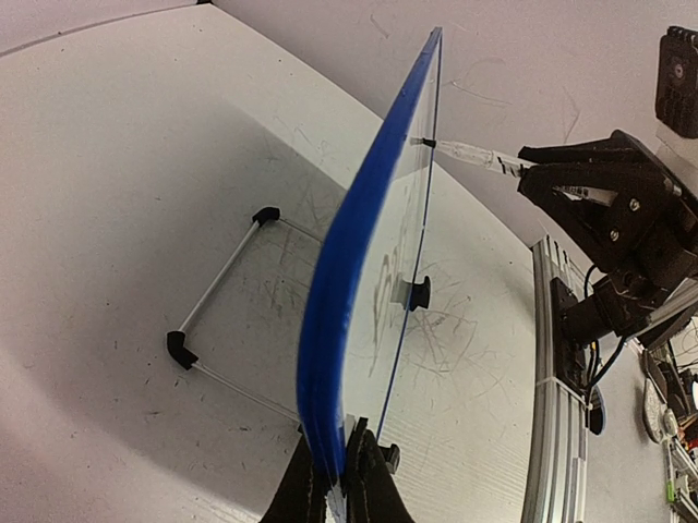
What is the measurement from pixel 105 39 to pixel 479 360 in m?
0.568

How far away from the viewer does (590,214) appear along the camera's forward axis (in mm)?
172

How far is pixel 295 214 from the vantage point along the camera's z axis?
335 mm

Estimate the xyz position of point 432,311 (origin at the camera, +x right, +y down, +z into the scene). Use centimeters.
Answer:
(9.2, 5.6, 36.0)

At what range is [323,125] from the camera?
0.447 meters

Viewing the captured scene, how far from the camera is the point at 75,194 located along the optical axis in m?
0.229

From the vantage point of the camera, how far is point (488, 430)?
307 mm

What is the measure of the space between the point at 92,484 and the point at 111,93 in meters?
0.339

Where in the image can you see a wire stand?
(217, 282)

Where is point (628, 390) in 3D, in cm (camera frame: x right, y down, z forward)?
(53.7, 25.3, 51.3)

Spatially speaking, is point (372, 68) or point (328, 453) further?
point (372, 68)

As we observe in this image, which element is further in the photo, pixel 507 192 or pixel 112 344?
pixel 507 192

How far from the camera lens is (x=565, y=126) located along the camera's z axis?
47.4 cm

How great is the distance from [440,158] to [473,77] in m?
0.140

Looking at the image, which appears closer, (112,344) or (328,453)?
(328,453)

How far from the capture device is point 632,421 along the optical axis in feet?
1.531

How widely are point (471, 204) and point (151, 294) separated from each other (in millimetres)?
468

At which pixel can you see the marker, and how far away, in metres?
(480, 159), 0.171 metres

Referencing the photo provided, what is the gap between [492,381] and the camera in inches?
13.66
